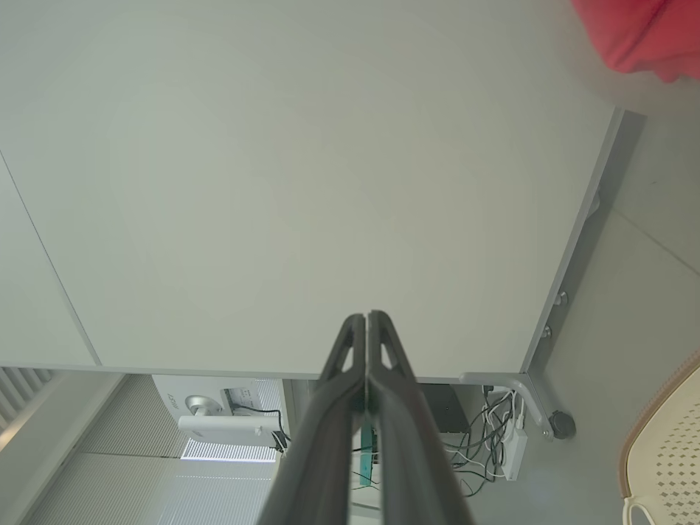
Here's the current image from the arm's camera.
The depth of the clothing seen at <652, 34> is 19.3 centimeters.
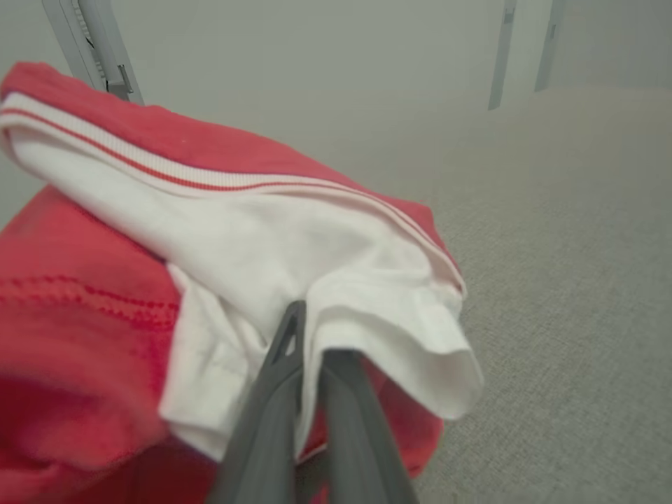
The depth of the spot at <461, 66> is 97.8 centimeters.
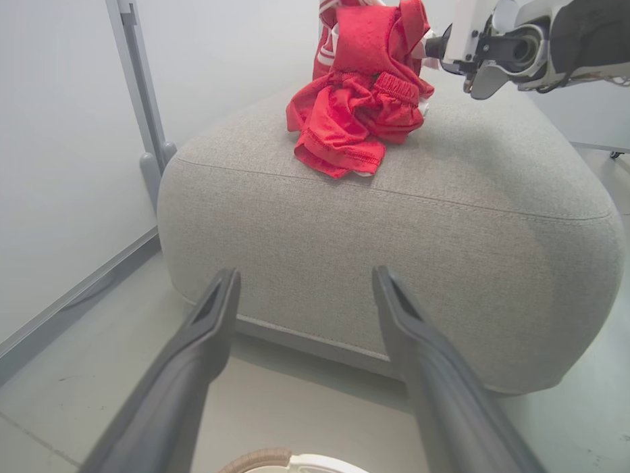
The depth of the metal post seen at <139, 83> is 67.2 centimeters.
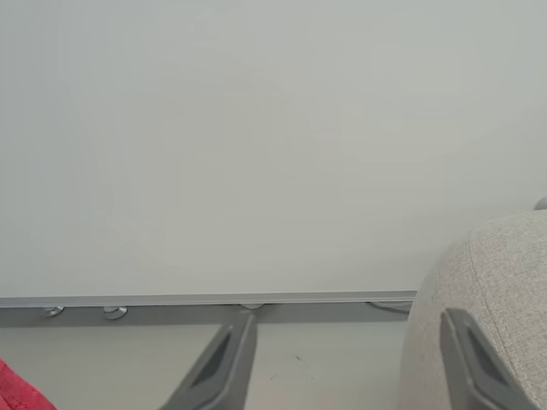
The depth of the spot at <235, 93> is 61.2 centimeters.
